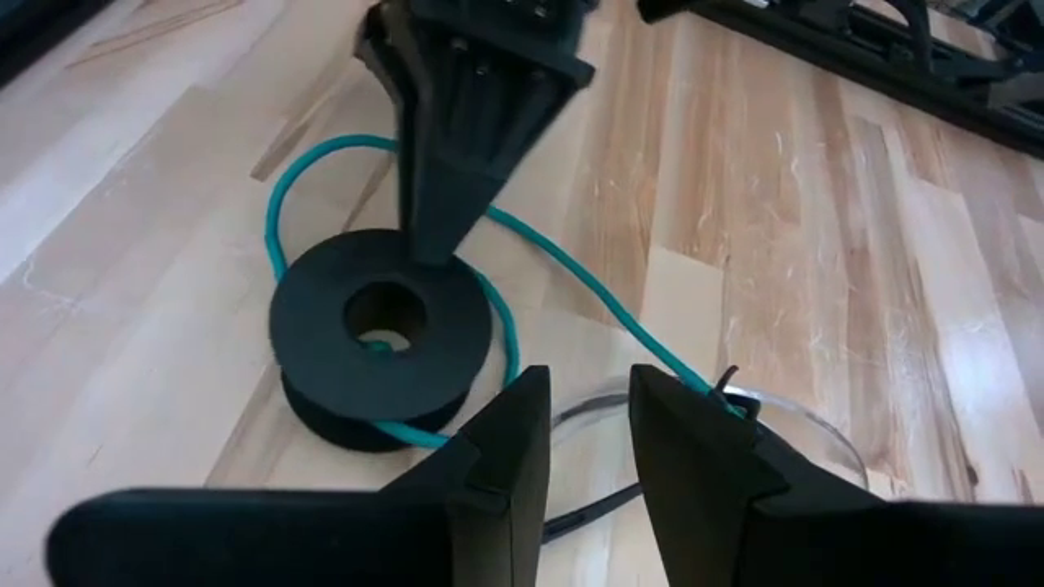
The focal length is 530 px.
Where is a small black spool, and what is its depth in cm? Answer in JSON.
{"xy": [353, 292], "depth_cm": 16.6}
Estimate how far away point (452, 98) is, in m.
0.155
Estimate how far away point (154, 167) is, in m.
0.205
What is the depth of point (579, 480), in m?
0.191
